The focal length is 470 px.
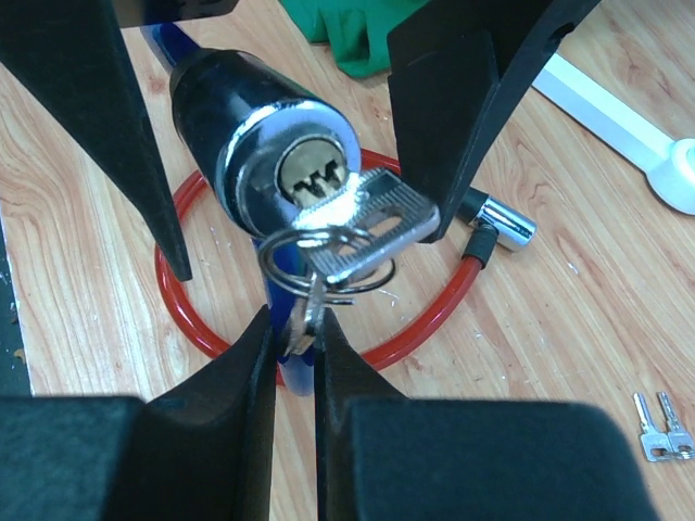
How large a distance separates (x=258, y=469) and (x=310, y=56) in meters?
0.352

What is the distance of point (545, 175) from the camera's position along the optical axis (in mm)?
379

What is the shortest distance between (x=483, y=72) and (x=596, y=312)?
26.1 cm

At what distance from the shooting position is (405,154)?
0.176 m

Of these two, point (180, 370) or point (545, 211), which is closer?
point (180, 370)

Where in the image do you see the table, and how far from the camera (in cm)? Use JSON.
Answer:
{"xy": [569, 315], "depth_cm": 32.9}

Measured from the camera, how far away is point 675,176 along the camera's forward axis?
377 millimetres

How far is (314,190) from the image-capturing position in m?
0.091

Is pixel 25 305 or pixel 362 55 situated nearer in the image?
pixel 25 305

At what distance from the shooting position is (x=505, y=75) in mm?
128

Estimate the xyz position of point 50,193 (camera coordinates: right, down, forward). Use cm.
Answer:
(-18.7, -4.2, 28.0)

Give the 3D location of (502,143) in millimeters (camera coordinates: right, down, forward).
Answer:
(124, -94, 383)

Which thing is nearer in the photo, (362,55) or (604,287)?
(604,287)

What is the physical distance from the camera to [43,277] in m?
0.259

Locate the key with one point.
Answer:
[378, 223]

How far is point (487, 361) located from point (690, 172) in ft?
0.758

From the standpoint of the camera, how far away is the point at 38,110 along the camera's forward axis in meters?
0.302

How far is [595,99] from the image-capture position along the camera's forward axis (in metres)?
0.398

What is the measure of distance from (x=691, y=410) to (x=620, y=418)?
0.055 m
